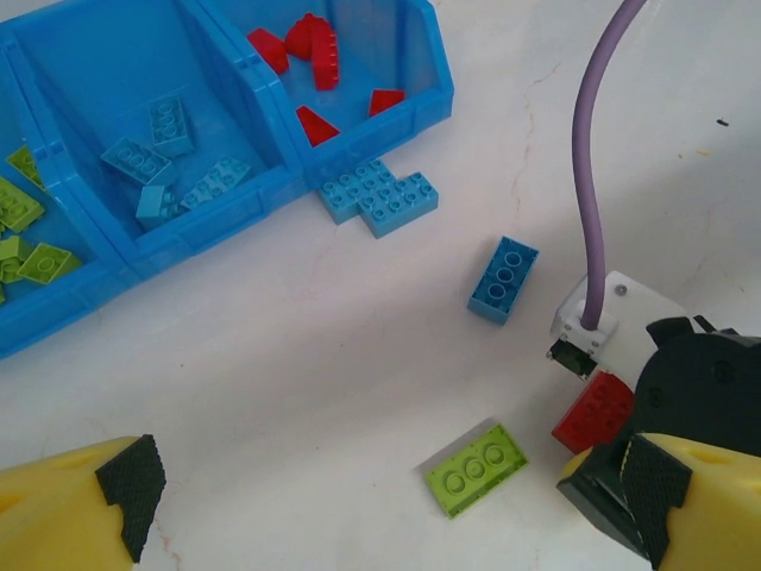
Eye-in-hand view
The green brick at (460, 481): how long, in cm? I make the green brick at (460, 481) about 6.3 cm.
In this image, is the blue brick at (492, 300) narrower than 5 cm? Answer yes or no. yes
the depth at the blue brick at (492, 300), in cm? It's roughly 35.0 cm from the lens.
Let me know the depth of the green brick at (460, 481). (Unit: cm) 30.4 cm or so.
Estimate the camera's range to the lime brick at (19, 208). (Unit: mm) It's roughly 415 mm from the lens.
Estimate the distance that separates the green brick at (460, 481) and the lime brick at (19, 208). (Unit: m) Roughly 0.439 m.
